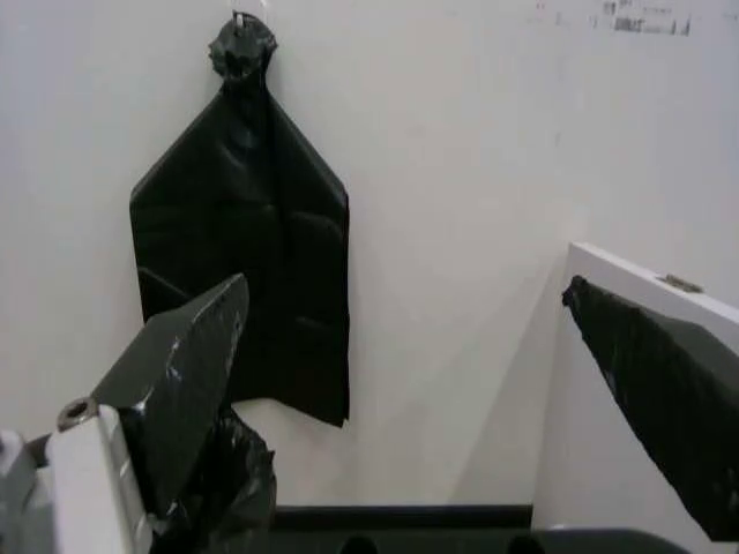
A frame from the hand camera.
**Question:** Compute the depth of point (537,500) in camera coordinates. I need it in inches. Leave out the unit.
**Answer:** 26.0

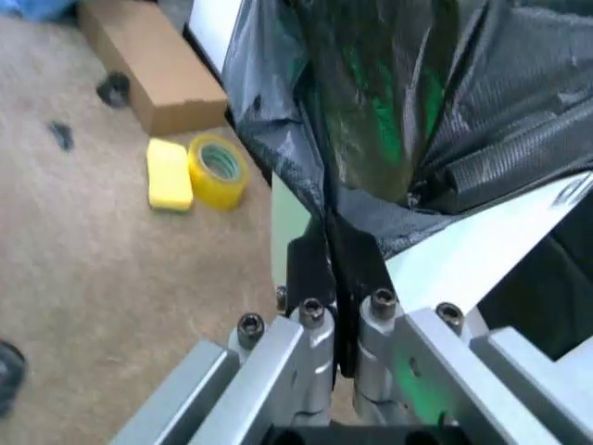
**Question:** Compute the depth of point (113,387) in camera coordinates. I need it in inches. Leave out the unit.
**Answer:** 13.4

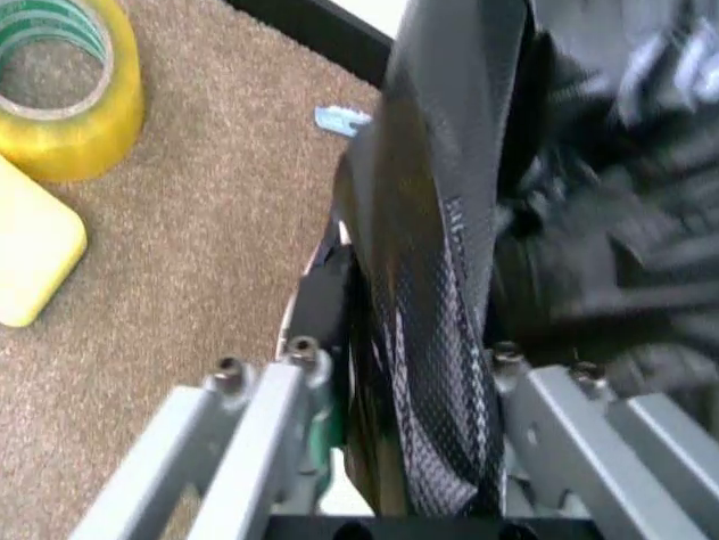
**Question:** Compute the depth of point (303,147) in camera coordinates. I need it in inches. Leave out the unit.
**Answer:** 14.7

